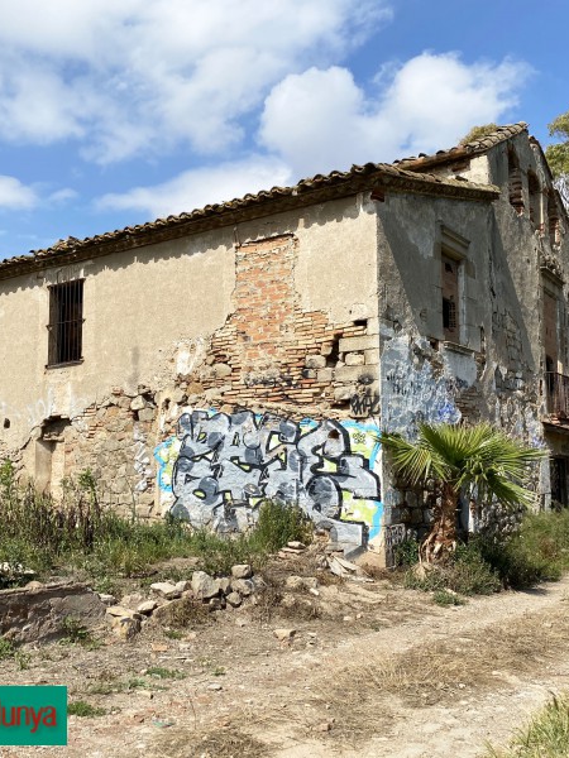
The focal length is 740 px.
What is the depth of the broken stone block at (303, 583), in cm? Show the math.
Edges: (285, 581), (317, 585)
Real span ~ 35.9 cm
Span in the image = sqrt((317 - 285)**2 + (585 - 581)**2) = 32 px
Distance from the camera = focal length * real span / span in the image = 740 * 35.9 / 32 = 830.2 cm
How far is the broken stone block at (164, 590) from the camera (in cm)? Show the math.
Edges: (150, 584), (181, 594)
Real span ~ 31.8 cm
Span in the image = sqrt((181 - 150)**2 + (594 - 584)**2) = 33 px
Distance from the camera = focal length * real span / span in the image = 740 * 31.8 / 33 = 713.1 cm
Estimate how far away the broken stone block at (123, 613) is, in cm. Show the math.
Edges: (106, 610), (141, 616)
Real span ~ 32.0 cm
Span in the image = sqrt((141 - 106)**2 + (616 - 610)**2) = 36 px
Distance from the camera = focal length * real span / span in the image = 740 * 32.0 / 36 = 657.8 cm
